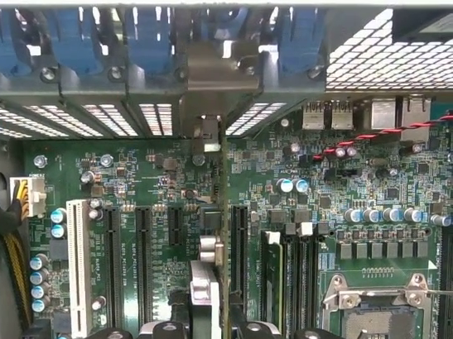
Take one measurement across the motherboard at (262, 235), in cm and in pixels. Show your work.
True span ~ 27.4 cm
Edges: (30, 219), (440, 248)
Span in pixels = sqrt((440 - 30)**2 + (248 - 219)**2) = 411 px
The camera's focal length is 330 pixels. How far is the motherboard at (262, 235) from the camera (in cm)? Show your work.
Depth = focal length * true span / span in pixels = 330 * 27.4 / 411 = 22.0 cm
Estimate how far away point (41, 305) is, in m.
0.20
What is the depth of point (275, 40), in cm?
9.5
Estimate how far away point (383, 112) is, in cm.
18.3
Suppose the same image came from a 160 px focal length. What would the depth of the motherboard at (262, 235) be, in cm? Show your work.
Depth = focal length * true span / span in pixels = 160 * 27.4 / 411 = 10.7 cm
